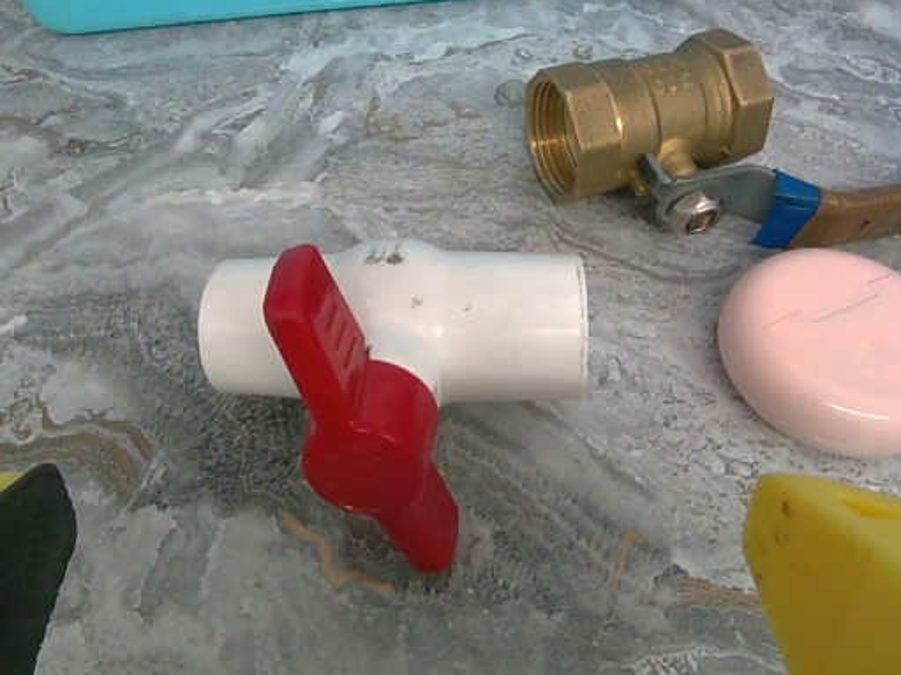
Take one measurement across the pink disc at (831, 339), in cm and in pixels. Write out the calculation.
Real size: about 4.6 cm
Edge pixels: (831, 251), (831, 452)
Apparent size = 452 - 251 = 201 px
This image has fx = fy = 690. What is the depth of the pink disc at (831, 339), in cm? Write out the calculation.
Distance from the camera = focal length * real size / apparent size = 690 * 4.6 / 201 = 15.8 cm
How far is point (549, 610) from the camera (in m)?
0.137
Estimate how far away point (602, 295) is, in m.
0.181
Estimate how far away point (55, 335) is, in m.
0.180
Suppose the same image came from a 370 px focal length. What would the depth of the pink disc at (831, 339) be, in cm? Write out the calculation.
Distance from the camera = focal length * real size / apparent size = 370 * 4.6 / 201 = 8.5 cm
